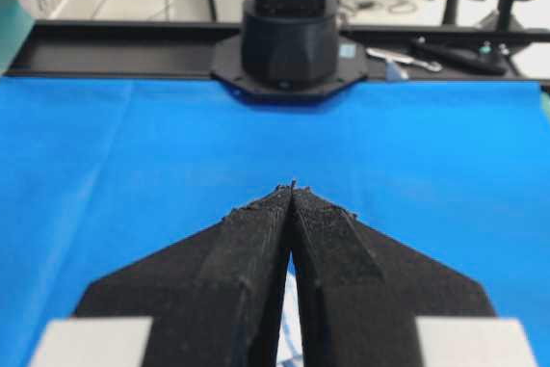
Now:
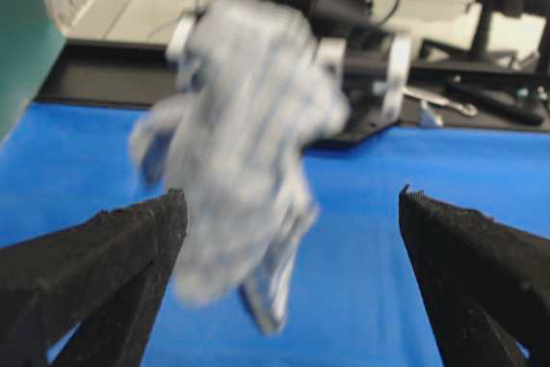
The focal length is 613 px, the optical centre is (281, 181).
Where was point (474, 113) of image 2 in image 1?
[439, 68]
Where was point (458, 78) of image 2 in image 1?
[421, 39]
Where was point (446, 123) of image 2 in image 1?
[412, 77]
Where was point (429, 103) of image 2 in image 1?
[395, 62]
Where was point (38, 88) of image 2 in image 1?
[7, 64]
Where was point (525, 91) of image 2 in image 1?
[487, 48]
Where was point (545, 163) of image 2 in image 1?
[508, 107]
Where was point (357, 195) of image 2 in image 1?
[328, 142]
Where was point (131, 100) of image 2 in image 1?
[102, 71]
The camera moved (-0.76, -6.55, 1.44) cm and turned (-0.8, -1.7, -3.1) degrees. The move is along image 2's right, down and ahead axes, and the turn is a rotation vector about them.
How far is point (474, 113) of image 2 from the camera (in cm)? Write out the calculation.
Same point in image 1: (439, 68)
Lens distortion: small
Without the rotation = (439, 68) rotated by (0.8, 1.7, 3.1) degrees = (465, 67)
Disparity in y = 67 - 113 = -46 px
Pixels from centre = 67 - 181 = -114 px
Depth = (focal length · move down - pixels from centre · move ahead) / disparity = (613 · (-6.55) - (-114) · 1.44) / (-46) = (-4015.15 - (-164.16)) / (-46) = -3850.99 / (-46) = 83.7 cm
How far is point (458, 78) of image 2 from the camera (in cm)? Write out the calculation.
Same point in image 1: (421, 39)
Lens distortion: small
Without the rotation = (421, 39) rotated by (0.8, 1.7, 3.1) degrees = (449, 37)
Disparity in y = 37 - 78 = -41 px
Pixels from centre = 37 - 181 = -144 px
Depth = (focal length · move down - pixels from centre · move ahead) / disparity = (613 · (-6.55) - (-144) · 1.44) / (-41) = (-4015.15 - (-207.36)) / (-41) = -3807.79 / (-41) = 92.9 cm
